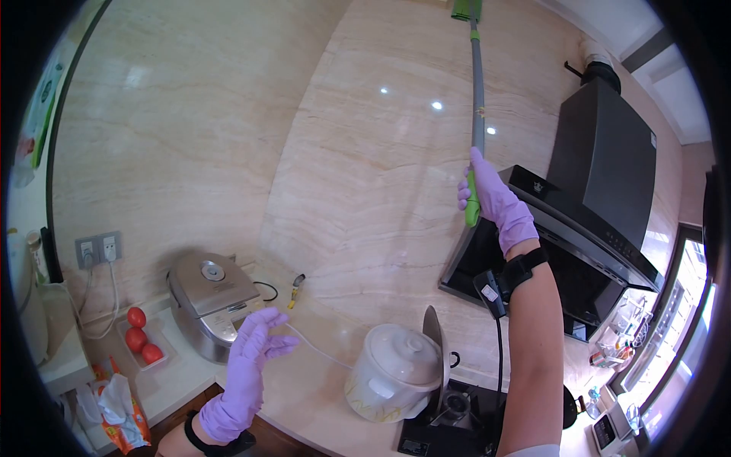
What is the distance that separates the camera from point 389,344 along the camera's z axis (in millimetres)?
590

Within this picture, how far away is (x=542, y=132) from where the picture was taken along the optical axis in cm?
67.4

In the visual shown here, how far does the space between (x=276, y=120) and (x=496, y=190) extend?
2.970 ft

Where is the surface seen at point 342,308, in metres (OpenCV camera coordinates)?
(-0.098, 0.377, 1.002)

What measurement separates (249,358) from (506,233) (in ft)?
1.156

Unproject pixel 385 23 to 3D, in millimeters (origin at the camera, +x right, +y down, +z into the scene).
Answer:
(98, -936, 788)

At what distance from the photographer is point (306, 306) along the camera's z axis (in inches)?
39.45

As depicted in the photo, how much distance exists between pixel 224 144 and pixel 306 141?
0.371 meters

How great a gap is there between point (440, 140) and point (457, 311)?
2.229 ft

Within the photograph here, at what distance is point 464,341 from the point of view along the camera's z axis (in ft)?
2.768

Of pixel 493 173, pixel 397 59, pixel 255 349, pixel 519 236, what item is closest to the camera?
pixel 255 349

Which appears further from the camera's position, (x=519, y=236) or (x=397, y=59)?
(x=397, y=59)

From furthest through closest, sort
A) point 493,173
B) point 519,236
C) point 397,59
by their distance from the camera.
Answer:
point 397,59, point 493,173, point 519,236

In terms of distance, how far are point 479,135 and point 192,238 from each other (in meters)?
0.919

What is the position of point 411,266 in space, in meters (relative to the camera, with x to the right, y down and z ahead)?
(0.183, 0.162, 0.893)

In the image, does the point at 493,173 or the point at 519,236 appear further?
the point at 493,173

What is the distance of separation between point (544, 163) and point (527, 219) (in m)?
0.694

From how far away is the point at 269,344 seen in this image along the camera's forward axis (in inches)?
10.37

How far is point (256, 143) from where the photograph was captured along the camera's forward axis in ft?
2.722

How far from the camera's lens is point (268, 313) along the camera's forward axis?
0.256m

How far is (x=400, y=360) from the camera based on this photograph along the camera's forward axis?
1.814 ft

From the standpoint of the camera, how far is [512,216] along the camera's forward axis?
266 mm
